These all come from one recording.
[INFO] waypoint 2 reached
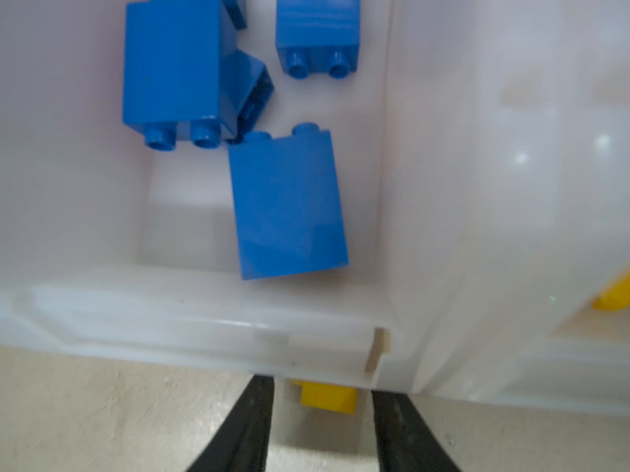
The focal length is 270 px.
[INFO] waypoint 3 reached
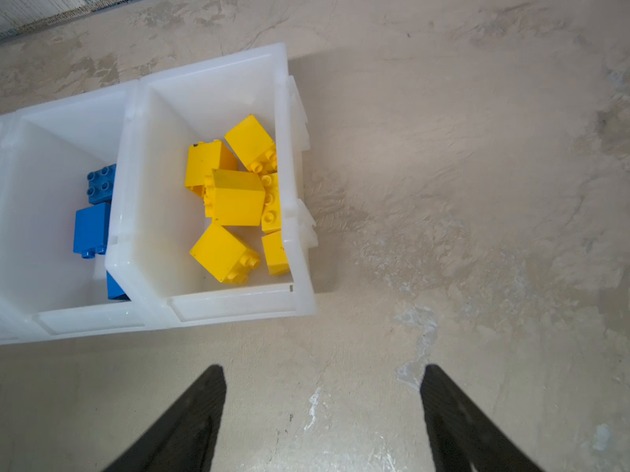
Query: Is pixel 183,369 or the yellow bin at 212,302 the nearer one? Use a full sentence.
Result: Of pixel 183,369 and the yellow bin at 212,302, the camera is closer to the yellow bin at 212,302.
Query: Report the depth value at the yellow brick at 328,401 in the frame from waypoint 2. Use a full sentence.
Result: The photo places the yellow brick at 328,401 in the frame from waypoint 2 at a depth of 9.0 centimeters.
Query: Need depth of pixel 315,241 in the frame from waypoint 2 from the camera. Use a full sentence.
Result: The distance between the lens and pixel 315,241 in the frame from waypoint 2 is 7.7 centimeters.
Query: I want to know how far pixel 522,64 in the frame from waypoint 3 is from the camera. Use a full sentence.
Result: Seen from the camera, pixel 522,64 in the frame from waypoint 3 lies at a depth of 23.3 centimeters.
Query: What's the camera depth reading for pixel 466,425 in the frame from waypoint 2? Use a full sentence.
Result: Pixel 466,425 in the frame from waypoint 2 sits 10.3 centimeters from the camera.
